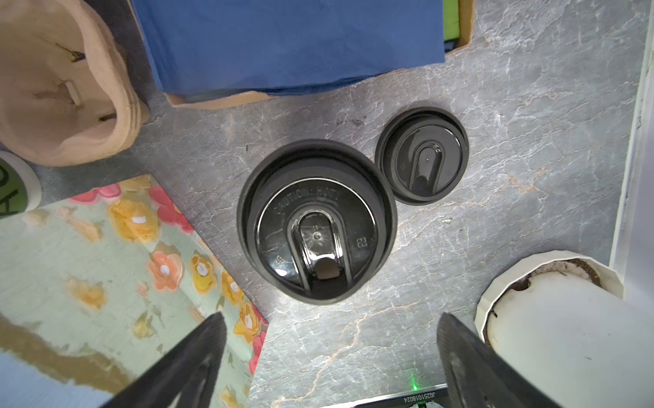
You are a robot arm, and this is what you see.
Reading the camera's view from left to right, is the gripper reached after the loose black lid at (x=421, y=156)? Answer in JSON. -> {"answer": "no"}
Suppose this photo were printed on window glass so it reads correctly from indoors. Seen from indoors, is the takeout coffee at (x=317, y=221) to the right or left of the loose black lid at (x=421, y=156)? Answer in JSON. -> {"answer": "left"}
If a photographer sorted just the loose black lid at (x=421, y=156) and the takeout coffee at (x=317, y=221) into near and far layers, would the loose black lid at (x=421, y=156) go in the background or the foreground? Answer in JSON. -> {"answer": "the background"}
